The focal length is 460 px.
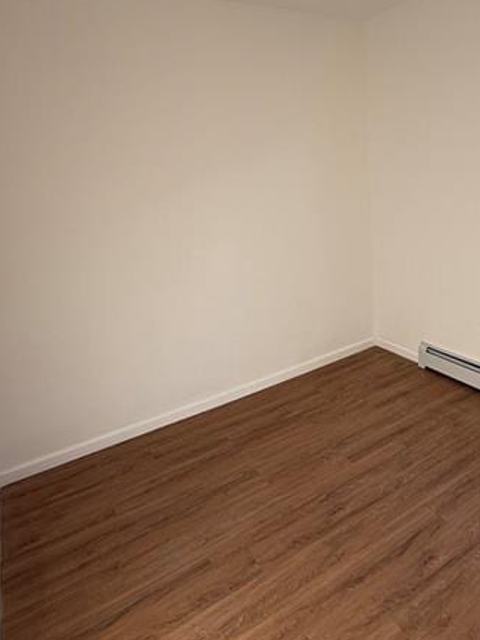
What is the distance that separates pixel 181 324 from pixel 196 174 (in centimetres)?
96

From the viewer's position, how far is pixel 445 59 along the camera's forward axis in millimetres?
2580

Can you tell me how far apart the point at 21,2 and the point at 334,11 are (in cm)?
192

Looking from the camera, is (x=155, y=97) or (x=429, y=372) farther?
(x=429, y=372)

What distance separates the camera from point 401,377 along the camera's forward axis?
3307 mm

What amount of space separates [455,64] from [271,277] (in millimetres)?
1862

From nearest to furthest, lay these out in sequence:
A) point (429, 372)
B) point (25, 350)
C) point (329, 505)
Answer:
point (329, 505), point (25, 350), point (429, 372)

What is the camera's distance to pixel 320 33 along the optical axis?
2975mm

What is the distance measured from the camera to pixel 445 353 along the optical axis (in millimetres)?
3175

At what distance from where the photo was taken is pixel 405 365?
11.4ft

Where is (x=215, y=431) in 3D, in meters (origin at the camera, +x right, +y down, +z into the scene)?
(-0.12, 0.67, 3.02)

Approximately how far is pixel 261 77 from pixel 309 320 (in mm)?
1779

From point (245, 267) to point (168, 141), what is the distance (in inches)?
37.2

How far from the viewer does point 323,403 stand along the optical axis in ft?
10.3

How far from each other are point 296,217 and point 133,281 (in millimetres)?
1219

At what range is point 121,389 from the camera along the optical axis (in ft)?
9.85

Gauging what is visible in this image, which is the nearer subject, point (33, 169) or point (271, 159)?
point (33, 169)

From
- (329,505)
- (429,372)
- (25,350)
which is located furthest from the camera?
(429,372)

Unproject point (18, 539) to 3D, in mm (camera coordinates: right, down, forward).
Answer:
(-976, 972, 2452)

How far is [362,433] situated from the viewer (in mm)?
2765

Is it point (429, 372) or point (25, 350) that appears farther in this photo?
point (429, 372)

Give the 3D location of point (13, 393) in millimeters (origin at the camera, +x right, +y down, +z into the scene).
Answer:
(-1160, 356, 2733)

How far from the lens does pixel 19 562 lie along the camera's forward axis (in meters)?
2.32
